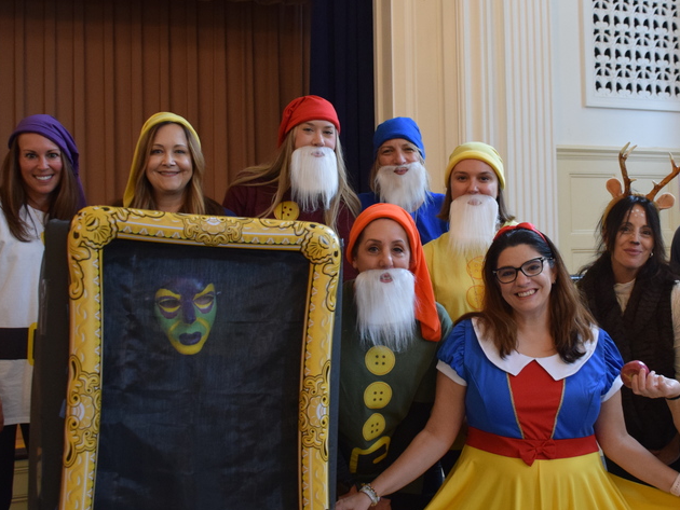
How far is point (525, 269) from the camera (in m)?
2.12
